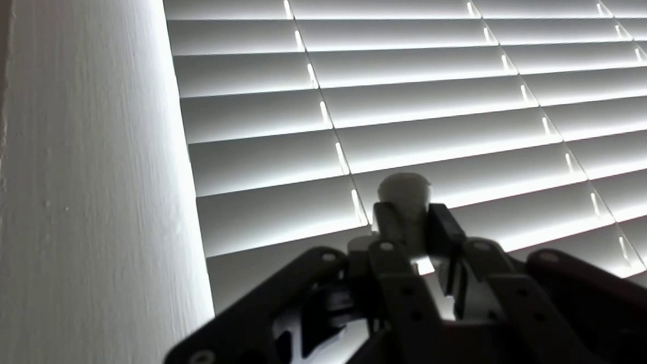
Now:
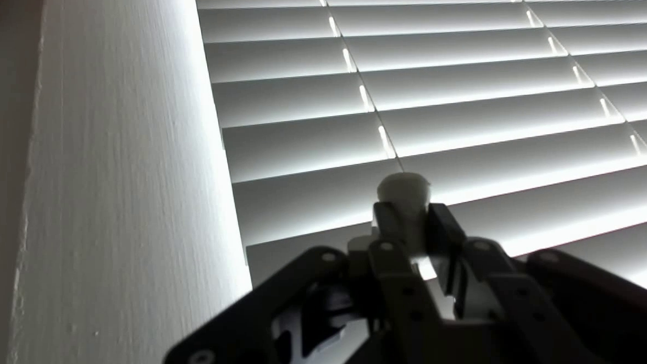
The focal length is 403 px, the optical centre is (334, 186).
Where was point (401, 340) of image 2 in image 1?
on the gripper
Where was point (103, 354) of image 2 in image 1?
[72, 224]
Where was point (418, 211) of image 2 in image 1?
on the gripper
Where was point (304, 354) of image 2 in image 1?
on the gripper
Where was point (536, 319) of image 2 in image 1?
on the gripper
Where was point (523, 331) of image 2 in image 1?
on the gripper
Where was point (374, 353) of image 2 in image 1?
on the gripper
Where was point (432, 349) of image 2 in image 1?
on the gripper
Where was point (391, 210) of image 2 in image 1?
on the gripper
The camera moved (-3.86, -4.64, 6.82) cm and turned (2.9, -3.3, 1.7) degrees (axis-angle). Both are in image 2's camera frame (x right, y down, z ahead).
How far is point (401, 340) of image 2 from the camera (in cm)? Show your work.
Same point in image 1: it moves with the camera, so can't triangulate
Depth ≈ 7.9 cm
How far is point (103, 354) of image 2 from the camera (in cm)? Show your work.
Same point in image 1: (72, 224)
Lens distortion: small
With the camera's turn undone = (72, 224) rotated by (-2.9, 3.3, -1.7) degrees = (104, 250)
Shift in y = 250 − 354 = -104 px
Pixels from centre = 250 − 186 = 64 px
Depth = (focal length × move down − pixels from centre × move ahead) / shift = (403 × (-4.64) − 64 × 6.82) / (-104) = (-1869.92 − 436.48) / (-104) = -2306.4 / (-104) = 22.2 cm
